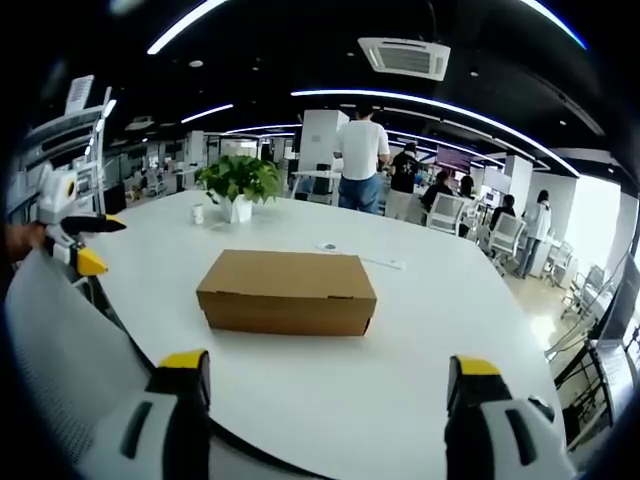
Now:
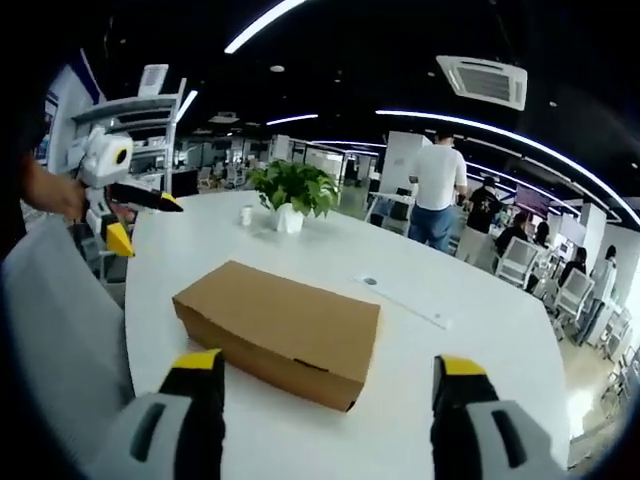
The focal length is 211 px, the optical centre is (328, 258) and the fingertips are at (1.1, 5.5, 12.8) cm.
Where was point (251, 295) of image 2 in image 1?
[262, 268]
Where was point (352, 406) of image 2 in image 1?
[367, 327]
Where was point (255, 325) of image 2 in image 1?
[281, 285]
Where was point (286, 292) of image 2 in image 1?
[286, 260]
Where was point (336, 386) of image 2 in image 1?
[355, 312]
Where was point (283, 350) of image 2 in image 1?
[313, 295]
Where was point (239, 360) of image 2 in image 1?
[261, 325]
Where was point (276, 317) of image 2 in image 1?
[292, 277]
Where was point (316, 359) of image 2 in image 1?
[338, 294]
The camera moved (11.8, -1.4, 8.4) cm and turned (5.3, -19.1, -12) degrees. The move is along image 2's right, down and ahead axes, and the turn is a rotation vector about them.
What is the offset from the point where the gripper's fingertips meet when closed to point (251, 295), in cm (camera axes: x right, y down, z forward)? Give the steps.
In image 1: (262, 268)
Lens distortion: small
Without the rotation = (262, 268) rotated by (-5.3, 19.1, 12) degrees = (331, 281)
Shift in x = 331 - 251 = 80 px
Pixels from centre = 331 - 328 = 3 px
Depth = (focal length · move right - pixels from centre · move ahead) / shift = (211 · 11.8 - 3 · 8.4) / 80 = (2489.8 - 25.2) / 80 = 2464.6 / 80 = 30.8 cm
Right of the camera ≈ -11.9 cm
Down from the camera ≈ 5.8 cm
From the fingertips = (right, down, depth) - fingertips = (-11.9, 5.8, 30.8) - (1.1, 5.5, 12.8) = (-13.0, 0.3, 18.0) cm
If I closed now, would that point be between the fingertips? no
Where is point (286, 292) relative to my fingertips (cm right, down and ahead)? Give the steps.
In image 1: (286, 260)
Lens distortion: small
Without the rotation = (286, 260) rotated by (-5.3, 19.1, 12) degrees = (355, 278)
Shift in x = 355 - 286 = 69 px
Pixels from centre = 355 - 328 = 27 px
Depth = (focal length · move right - pixels from centre · move ahead) / shift = (211 · 11.8 - 27 · 8.4) / 69 = (2489.8 - 226.8) / 69 = 2263 / 69 = 32.8 cm
Right of the camera ≈ -6.7 cm
Down from the camera ≈ 5.5 cm
From the fingertips = (right, down, depth) - fingertips = (-6.7, 5.5, 32.8) - (1.1, 5.5, 12.8) = (-7.8, 0.0, 20.0) cm
If I closed now, would that point be between the fingertips? no
